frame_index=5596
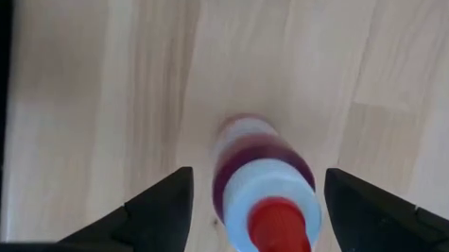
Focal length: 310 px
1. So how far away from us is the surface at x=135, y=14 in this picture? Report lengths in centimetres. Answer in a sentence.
The camera is separated from the surface at x=135, y=14 by 16.4 cm.
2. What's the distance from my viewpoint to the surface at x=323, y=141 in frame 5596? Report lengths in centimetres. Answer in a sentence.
The surface at x=323, y=141 in frame 5596 appears at a camera distance of 17.6 cm.
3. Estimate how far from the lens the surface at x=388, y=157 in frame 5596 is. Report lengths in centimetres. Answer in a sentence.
The estimated depth of the surface at x=388, y=157 in frame 5596 from the camera is 17.8 cm.
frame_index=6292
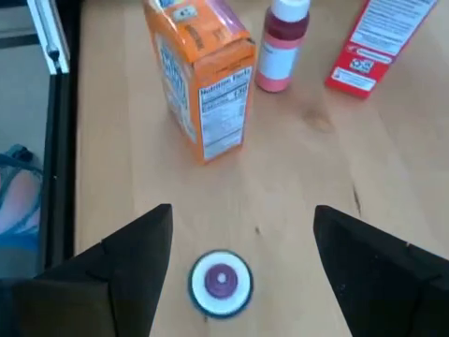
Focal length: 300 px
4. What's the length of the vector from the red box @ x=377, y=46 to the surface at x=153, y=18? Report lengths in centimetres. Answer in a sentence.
A string stretched from the red box @ x=377, y=46 to the surface at x=153, y=18 would measure 17.4 cm.
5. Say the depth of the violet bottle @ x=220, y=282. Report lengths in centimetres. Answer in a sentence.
In this image, the depth of the violet bottle @ x=220, y=282 is roughly 13.7 cm.
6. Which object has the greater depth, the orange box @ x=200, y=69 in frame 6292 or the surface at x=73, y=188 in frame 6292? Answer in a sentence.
Comparing how far the orange box @ x=200, y=69 in frame 6292 and the surface at x=73, y=188 in frame 6292 are from the camera, the farther is the surface at x=73, y=188 in frame 6292.
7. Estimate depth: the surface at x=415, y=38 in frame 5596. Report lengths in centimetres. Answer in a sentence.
Measured from the camera, the surface at x=415, y=38 in frame 5596 is 16.8 cm away.
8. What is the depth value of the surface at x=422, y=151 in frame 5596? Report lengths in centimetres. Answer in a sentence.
The range from the camera to the surface at x=422, y=151 in frame 5596 is 17.8 cm.
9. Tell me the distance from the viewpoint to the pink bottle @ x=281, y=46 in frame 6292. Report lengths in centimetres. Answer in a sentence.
Relative to the camera, the pink bottle @ x=281, y=46 in frame 6292 sits at a depth of 24.5 cm.
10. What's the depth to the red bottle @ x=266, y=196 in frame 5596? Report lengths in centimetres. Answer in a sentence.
The depth of the red bottle @ x=266, y=196 in frame 5596 is 7.9 cm.
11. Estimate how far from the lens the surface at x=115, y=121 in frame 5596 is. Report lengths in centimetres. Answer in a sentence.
From the lens, the surface at x=115, y=121 in frame 5596 is about 17.3 cm away.
